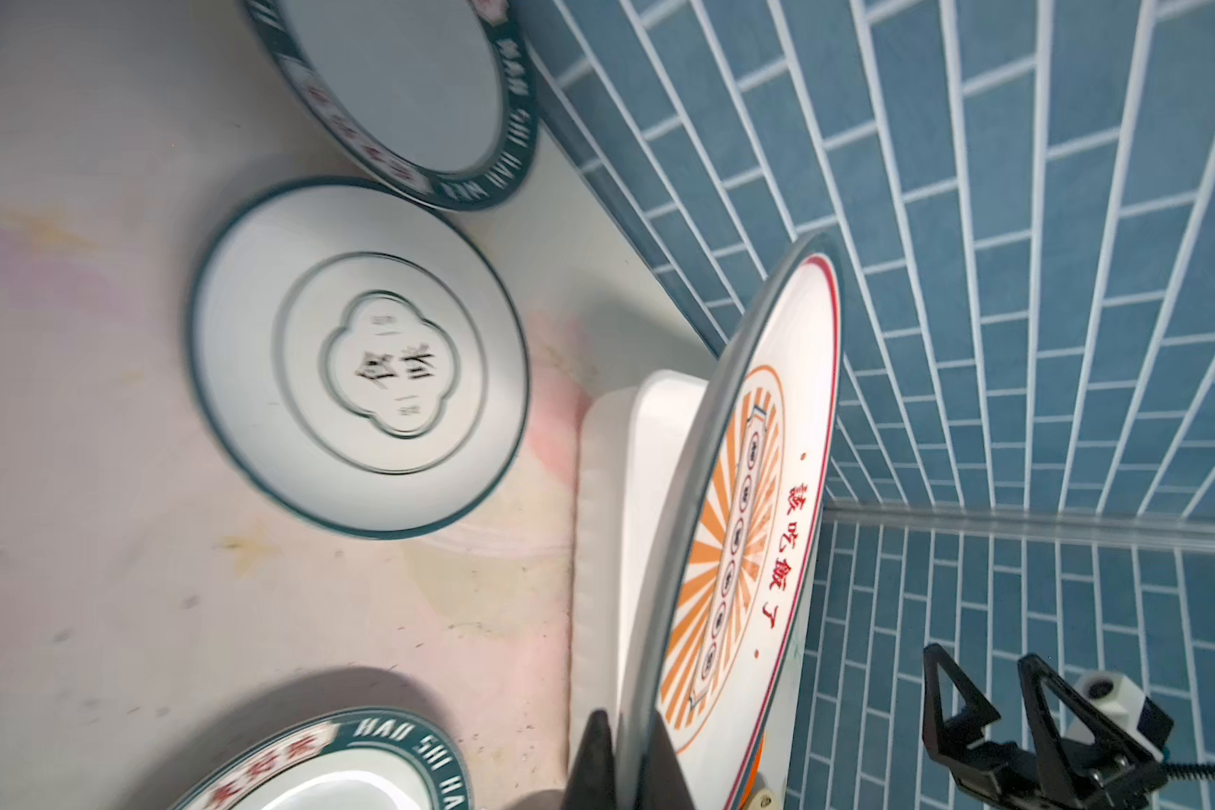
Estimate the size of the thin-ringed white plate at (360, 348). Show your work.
Physical size ≈ 17.5 cm
Opposite edges: (285, 505), (431, 212)
Apparent size = √((431 − 285)² + (505 − 212)²) = 327 px
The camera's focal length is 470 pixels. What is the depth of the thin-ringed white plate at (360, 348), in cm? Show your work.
Depth = focal length × physical size ÷ apparent size = 470 × 17.5 ÷ 327 = 25.2 cm
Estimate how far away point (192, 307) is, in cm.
20.7
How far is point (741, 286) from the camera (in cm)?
49.3
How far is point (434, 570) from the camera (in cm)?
30.1
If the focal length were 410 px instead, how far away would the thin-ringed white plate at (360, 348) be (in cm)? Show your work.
Depth = focal length × physical size ÷ apparent size = 410 × 17.5 ÷ 327 = 21.9 cm
